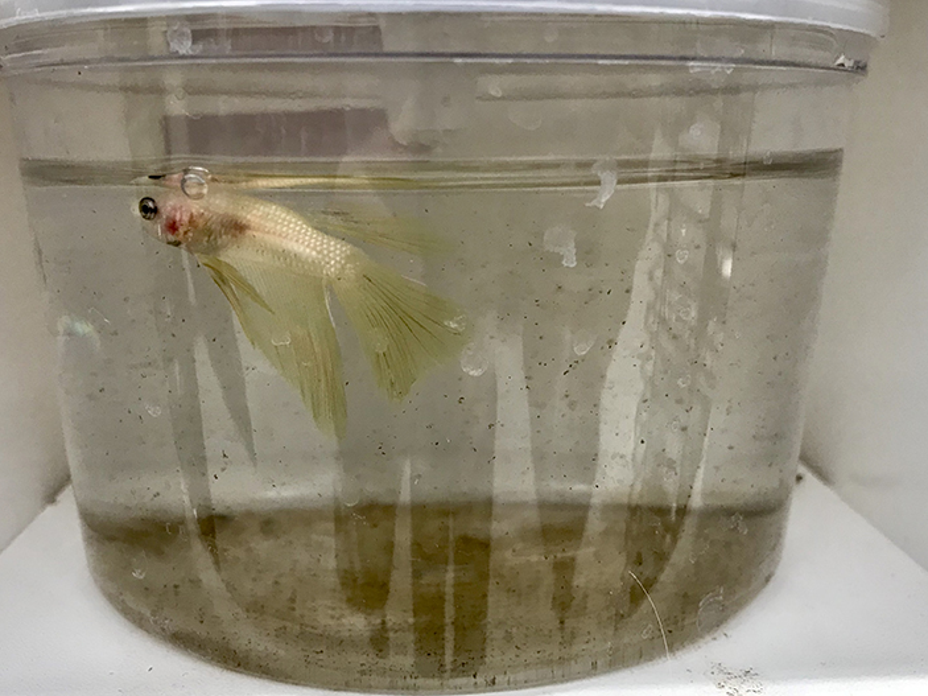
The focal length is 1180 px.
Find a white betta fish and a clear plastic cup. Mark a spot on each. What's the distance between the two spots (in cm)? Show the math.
White betta fish: pixel (300, 284), depth: about 15.7 cm
Clear plastic cup: pixel (432, 288), depth: about 15.8 cm
Offset in the image plane: about 1.8 cm
Depth offset = 15.8 - 15.7 = 0.1 cm
Total distance = sqrt(offset in the image plane^2 + depth offset^2) = sqrt(1.8^2 + 0.1^2) = 1.8 cm
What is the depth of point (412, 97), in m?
0.154
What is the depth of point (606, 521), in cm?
16.9
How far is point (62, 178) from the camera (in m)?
0.171
